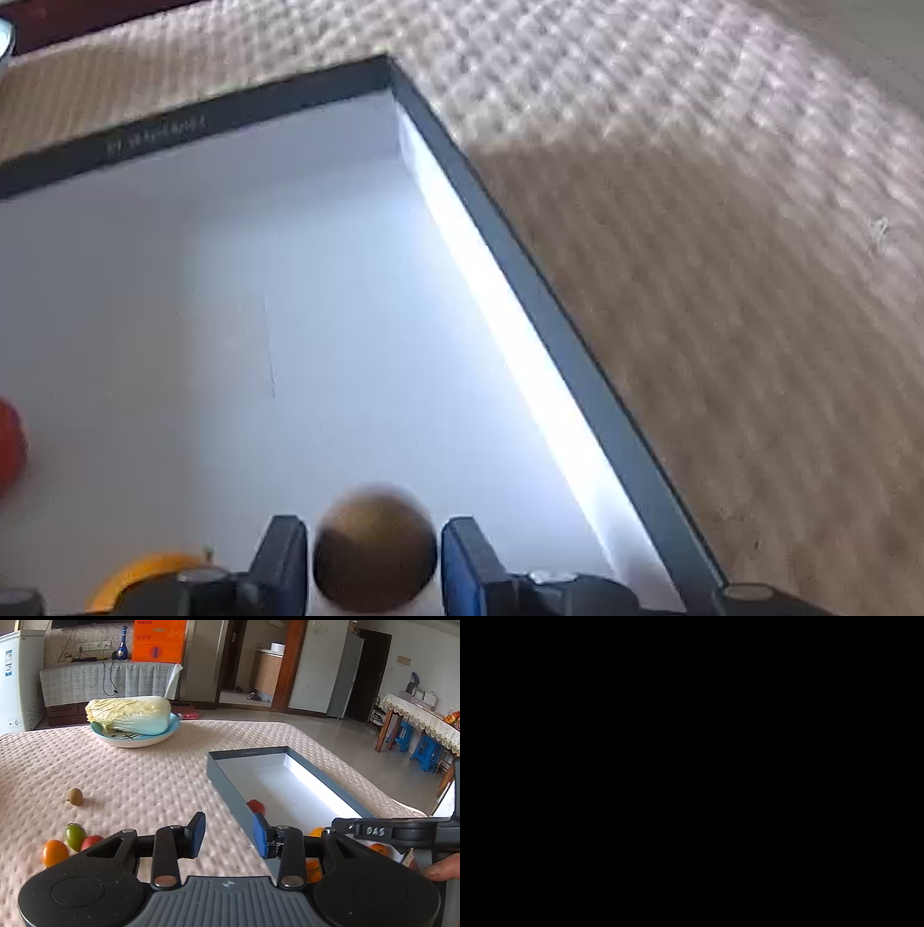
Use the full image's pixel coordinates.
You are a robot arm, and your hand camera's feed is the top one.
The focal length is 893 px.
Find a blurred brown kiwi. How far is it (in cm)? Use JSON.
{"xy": [375, 550], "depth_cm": 13.4}
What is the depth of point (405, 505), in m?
0.140
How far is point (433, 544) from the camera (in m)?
0.138
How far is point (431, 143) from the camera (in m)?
0.274
